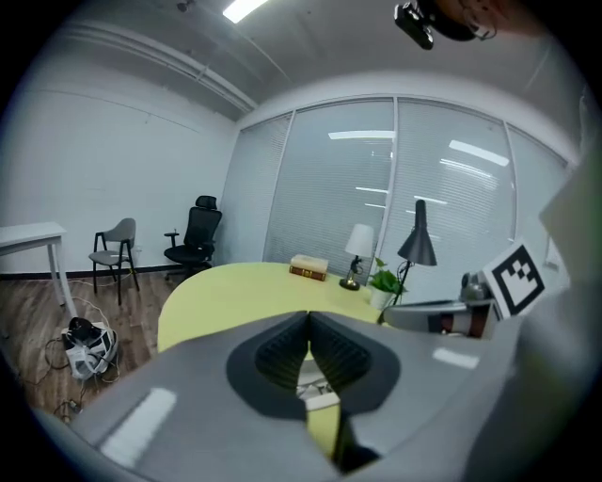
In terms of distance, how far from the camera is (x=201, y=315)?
1.074 feet

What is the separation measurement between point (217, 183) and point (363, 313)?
248.7 cm

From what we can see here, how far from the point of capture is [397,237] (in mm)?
910

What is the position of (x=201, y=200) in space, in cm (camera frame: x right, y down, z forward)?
(-147.0, -55.5, 173.5)

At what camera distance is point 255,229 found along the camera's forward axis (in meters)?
1.600

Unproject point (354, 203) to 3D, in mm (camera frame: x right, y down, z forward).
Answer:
(390, -275, 1064)

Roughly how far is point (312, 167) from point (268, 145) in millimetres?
784

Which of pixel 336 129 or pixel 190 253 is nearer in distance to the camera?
pixel 336 129

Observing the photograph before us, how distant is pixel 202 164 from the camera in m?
1.721

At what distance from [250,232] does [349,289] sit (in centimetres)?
130.6

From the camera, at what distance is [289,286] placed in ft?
2.199

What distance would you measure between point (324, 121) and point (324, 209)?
3.091 feet

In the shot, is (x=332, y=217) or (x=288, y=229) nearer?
(x=332, y=217)

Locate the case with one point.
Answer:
[317,385]

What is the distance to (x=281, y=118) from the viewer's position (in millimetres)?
1484

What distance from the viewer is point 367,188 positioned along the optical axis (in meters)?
1.016

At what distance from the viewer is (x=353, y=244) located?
78.0 cm

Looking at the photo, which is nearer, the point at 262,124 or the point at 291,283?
the point at 291,283
